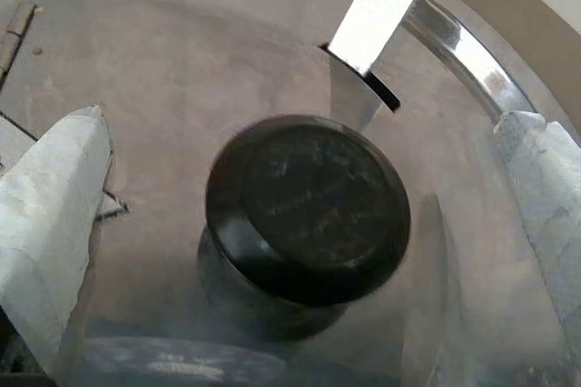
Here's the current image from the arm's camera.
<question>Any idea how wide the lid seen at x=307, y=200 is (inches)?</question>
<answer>1.7 in</answer>
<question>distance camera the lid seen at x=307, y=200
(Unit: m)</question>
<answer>0.107 m</answer>
